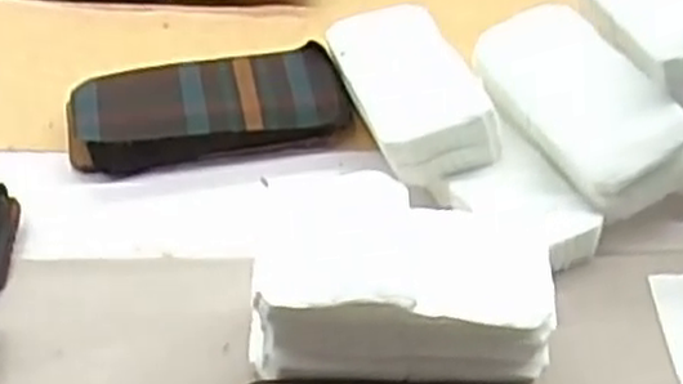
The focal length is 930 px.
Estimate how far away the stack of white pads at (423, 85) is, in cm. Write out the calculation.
Edge pixels: (374, 10), (461, 172)
Real size ~ 11.7 cm
Size in the image = sqrt((461 - 374)**2 + (172 - 10)**2) = 184 px
Depth = focal length * real size / size in the image = 930 * 11.7 / 184 = 59.1 cm
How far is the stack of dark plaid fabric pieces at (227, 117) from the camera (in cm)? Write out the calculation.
Edge pixels: (68, 135), (344, 85)
Real size ~ 18.3 cm
Size in the image = sqrt((344 - 68)**2 + (135 - 85)**2) = 280 px
Depth = focal length * real size / size in the image = 930 * 18.3 / 280 = 60.8 cm
